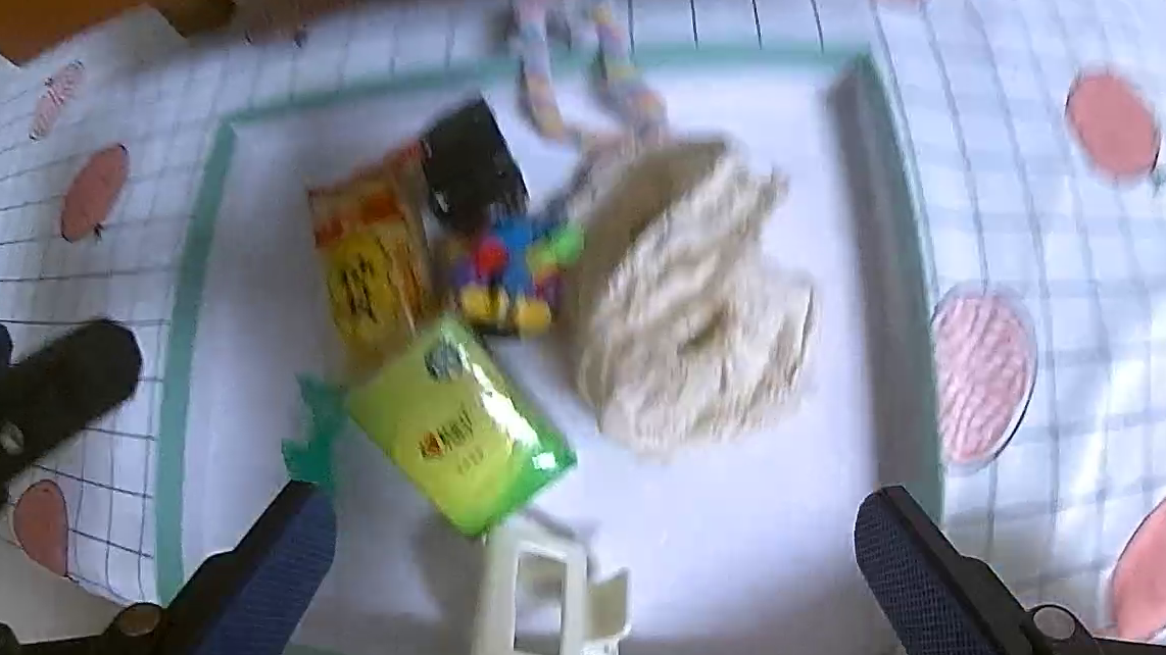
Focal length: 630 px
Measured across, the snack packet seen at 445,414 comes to 6.0 cm.
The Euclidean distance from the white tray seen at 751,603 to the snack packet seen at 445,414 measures 12.2 cm.
